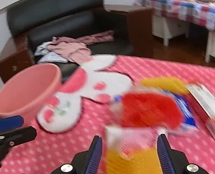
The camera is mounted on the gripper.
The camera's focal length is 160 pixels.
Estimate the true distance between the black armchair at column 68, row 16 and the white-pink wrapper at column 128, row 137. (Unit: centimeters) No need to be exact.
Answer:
117 cm
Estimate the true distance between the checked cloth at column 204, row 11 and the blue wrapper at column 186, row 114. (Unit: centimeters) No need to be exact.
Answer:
120 cm
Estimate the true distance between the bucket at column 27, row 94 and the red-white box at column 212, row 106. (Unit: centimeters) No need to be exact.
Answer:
55 cm
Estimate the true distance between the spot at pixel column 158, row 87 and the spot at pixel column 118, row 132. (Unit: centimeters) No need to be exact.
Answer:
11 cm
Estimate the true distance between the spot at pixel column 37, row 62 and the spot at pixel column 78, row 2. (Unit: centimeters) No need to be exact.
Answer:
61 cm
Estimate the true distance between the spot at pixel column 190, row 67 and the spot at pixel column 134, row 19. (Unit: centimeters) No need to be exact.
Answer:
59 cm
